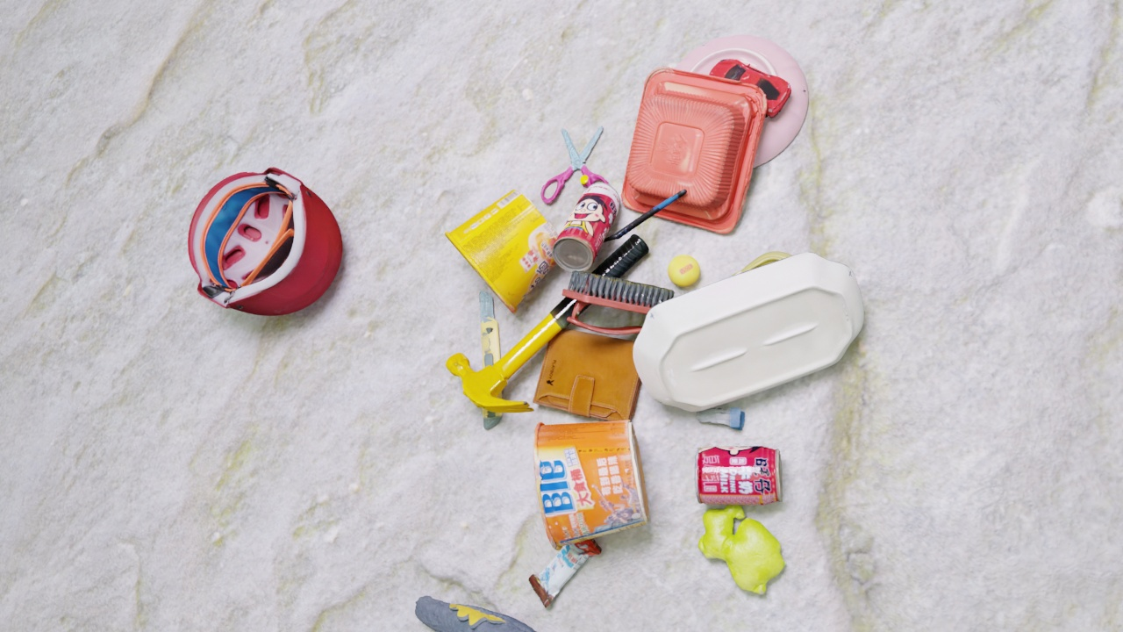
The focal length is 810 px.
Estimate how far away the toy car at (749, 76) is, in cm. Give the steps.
Edges: (720, 60), (782, 108)
Physical span across the line of sight ≈ 9.7 cm
Apparent span = sqrt((782 - 720)^2 + (108 - 60)^2) = 78 px
Distance from the camera = focal length * physical span / apparent span = 810 * 9.7 / 78 = 100.7 cm
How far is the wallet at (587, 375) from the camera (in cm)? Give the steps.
Edges: (541, 366), (640, 386)
Physical span across the line of sight ≈ 12.8 cm
Apparent span = sqrt((640 - 541)^2 + (386 - 366)^2) = 101 px
Distance from the camera = focal length * physical span / apparent span = 810 * 12.8 / 101 = 102.7 cm
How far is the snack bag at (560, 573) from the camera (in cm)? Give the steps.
Edges: (594, 539), (538, 596)
Physical span across the line of sight ≈ 9.8 cm
Apparent span = sqrt((594 - 538)^2 + (596 - 539)^2) = 80 px
Distance from the camera = focal length * physical span / apparent span = 810 * 9.8 / 80 = 99.2 cm
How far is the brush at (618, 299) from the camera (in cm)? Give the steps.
Edges: (570, 276), (673, 297)
Physical span across the line of sight ≈ 12.8 cm
Apparent span = sqrt((673 - 570)^2 + (297 - 276)^2) = 105 px
Distance from the camera = focal length * physical span / apparent span = 810 * 12.8 / 105 = 98.7 cm
